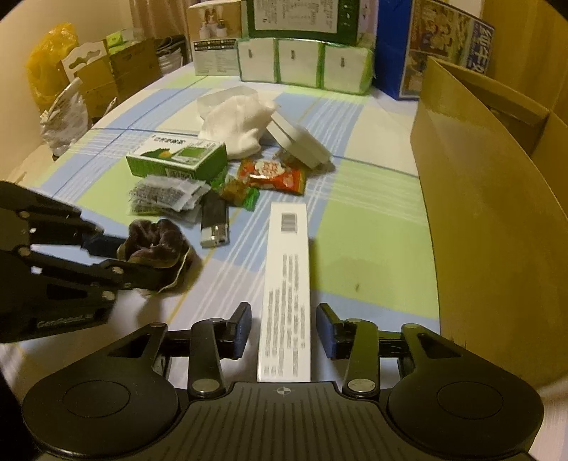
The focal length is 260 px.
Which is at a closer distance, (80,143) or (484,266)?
(484,266)

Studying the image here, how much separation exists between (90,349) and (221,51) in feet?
1.887

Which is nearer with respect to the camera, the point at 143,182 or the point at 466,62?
the point at 143,182

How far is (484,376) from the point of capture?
0.050 metres

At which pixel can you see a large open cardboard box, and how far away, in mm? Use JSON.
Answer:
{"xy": [479, 213], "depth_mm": 132}

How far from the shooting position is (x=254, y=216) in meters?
0.239

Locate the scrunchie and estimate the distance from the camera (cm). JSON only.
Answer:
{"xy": [156, 238], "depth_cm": 18.2}

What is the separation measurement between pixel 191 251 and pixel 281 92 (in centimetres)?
35.7

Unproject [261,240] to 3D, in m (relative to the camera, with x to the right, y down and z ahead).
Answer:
(-0.018, -0.004, 0.222)

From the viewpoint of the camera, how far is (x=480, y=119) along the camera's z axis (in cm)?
12.3

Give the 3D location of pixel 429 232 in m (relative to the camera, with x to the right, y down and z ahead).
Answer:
(0.139, -0.013, 0.226)

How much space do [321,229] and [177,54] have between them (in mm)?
1578

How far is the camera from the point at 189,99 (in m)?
0.423

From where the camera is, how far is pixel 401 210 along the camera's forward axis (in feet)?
0.802

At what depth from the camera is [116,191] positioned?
0.887 ft

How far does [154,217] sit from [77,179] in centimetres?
19.1

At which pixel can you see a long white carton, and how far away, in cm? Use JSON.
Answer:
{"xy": [286, 284], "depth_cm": 13.7}

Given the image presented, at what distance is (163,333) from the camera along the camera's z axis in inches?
3.24

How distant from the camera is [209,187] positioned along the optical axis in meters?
0.242
